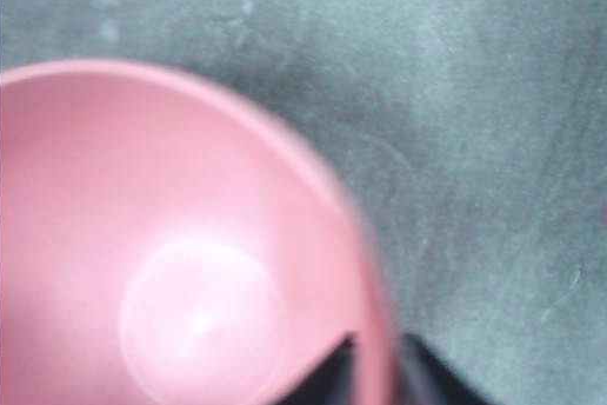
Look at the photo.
Relative to the end effector, the red bowl at [187, 260] falls on the left.
Projected onto the approach axis, the distance from the fingertips to the red bowl at [187, 260] comes to 69 millimeters.
